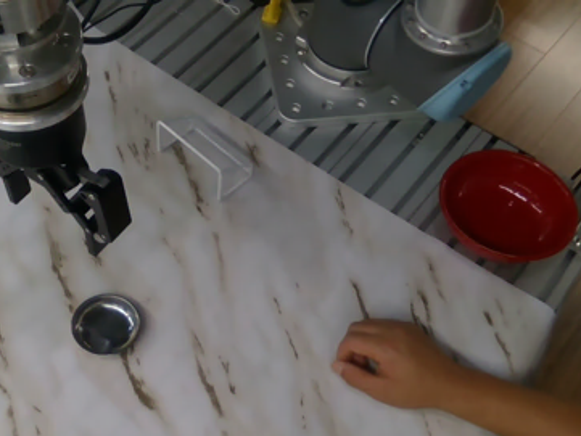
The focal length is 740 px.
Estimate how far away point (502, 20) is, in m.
0.836
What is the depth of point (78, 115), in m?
0.525
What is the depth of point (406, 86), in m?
0.903
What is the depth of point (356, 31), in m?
0.921
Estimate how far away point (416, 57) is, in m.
0.858
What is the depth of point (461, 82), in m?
0.849
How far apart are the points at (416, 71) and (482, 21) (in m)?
0.096
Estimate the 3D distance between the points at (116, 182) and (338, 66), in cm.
54.9
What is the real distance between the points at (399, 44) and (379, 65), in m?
0.046
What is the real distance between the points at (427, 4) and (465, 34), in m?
0.054
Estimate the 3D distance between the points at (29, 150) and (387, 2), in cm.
56.8
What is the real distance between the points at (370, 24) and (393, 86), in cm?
7.9
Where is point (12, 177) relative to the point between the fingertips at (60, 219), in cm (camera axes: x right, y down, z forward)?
-3.8, -3.4, -1.6
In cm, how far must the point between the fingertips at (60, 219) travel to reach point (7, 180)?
5.5
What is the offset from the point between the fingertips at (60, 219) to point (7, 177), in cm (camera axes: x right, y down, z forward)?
-4.1, -3.3, -2.1
